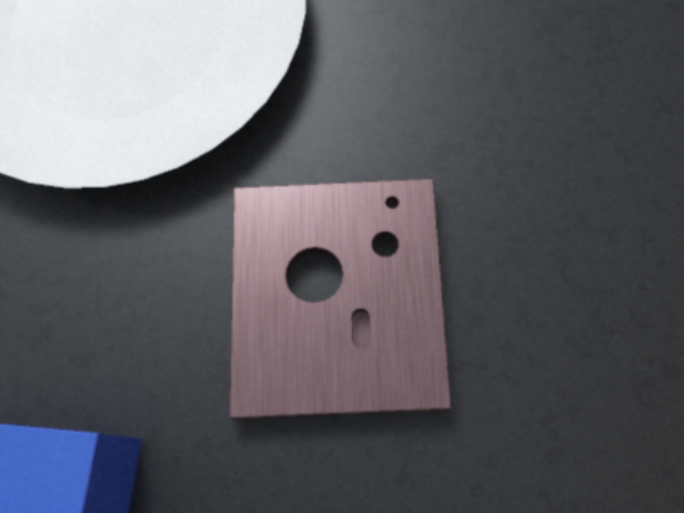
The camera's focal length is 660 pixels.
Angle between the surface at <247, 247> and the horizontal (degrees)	0
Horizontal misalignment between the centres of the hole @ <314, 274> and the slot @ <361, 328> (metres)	0.03
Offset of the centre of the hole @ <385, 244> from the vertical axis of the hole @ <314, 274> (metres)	0.04
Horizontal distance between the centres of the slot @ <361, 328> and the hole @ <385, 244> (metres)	0.04
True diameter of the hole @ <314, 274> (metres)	0.03
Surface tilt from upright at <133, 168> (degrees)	73
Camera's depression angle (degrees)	72
